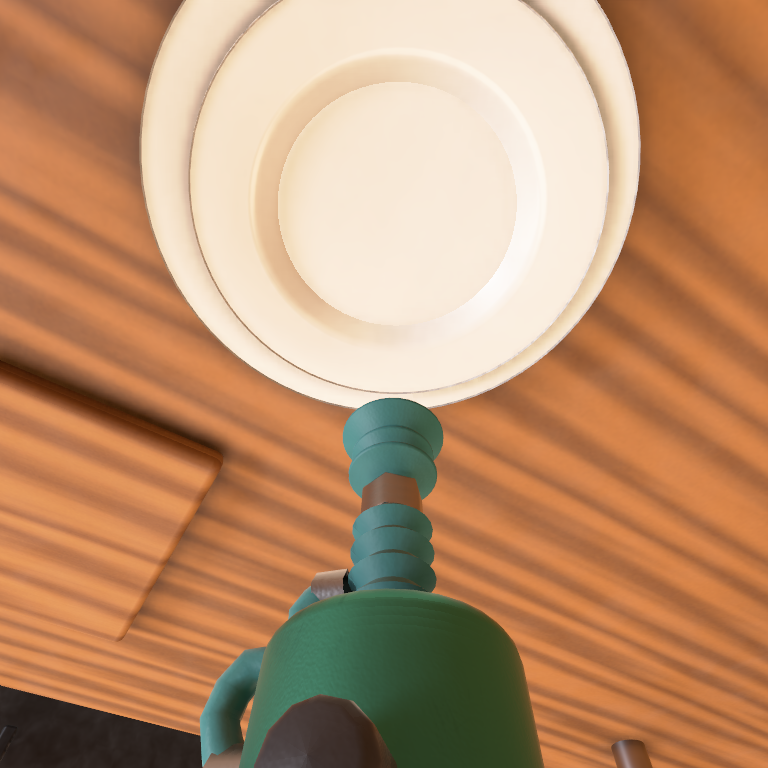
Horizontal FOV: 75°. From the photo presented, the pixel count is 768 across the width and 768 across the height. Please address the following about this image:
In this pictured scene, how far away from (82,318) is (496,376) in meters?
0.275

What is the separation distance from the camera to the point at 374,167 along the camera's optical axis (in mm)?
264

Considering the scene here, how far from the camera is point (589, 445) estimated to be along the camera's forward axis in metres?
0.383

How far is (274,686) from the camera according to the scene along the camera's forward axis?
0.063m

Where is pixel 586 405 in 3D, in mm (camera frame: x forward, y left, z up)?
(362, -146, -16)

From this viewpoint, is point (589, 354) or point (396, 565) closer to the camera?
point (396, 565)

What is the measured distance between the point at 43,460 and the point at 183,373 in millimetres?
132

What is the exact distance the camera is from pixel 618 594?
49.0 centimetres

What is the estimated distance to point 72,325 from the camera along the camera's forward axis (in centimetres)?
33.3

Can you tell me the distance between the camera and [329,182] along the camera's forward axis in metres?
0.269

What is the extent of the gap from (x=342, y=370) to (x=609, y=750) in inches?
28.47

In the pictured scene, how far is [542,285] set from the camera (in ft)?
0.945

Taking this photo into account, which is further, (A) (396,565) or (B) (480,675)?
(A) (396,565)

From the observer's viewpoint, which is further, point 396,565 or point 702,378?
point 702,378

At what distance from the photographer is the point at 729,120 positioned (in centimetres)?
25.8

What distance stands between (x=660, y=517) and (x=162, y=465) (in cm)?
40.9

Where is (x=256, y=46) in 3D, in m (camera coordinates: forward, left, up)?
(0.225, 0.057, 0.152)

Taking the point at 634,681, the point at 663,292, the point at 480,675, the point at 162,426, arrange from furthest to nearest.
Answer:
1. the point at 634,681
2. the point at 162,426
3. the point at 663,292
4. the point at 480,675

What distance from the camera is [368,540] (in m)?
0.092

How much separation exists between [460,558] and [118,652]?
41.6cm

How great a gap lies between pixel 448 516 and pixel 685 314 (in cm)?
23.8

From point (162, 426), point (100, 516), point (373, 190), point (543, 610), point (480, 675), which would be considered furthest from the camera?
point (543, 610)

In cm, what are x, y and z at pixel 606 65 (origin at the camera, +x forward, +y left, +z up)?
(22.9, -10.2, 14.6)
